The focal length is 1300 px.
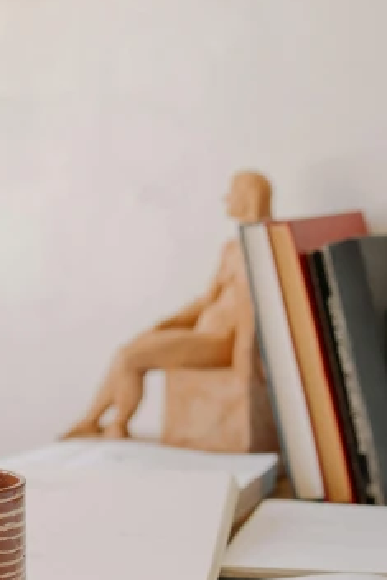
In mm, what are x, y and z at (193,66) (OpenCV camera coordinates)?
(-1, -238, 1424)

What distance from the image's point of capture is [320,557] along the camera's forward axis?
3.09 ft

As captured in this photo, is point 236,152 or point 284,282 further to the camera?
point 236,152

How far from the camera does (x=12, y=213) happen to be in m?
1.50

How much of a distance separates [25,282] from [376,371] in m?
0.51

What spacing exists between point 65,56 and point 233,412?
470 millimetres

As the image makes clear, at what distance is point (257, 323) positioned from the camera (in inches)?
46.5

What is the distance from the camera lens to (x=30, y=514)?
0.99 m

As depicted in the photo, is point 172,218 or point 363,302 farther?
point 172,218

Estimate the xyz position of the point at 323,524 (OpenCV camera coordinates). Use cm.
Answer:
(11, 19, 105)

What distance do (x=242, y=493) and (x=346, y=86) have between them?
48cm

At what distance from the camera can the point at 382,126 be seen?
136 centimetres

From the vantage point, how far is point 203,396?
1267 mm

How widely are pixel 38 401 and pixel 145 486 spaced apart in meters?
0.46

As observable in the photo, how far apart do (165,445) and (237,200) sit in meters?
0.25

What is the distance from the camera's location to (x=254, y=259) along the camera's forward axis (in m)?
1.17

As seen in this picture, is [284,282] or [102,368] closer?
[284,282]

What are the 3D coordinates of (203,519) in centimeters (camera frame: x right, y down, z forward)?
(1, 17, 98)

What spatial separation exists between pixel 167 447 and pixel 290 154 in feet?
1.13

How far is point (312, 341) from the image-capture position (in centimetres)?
116

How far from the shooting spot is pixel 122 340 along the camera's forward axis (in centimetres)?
146
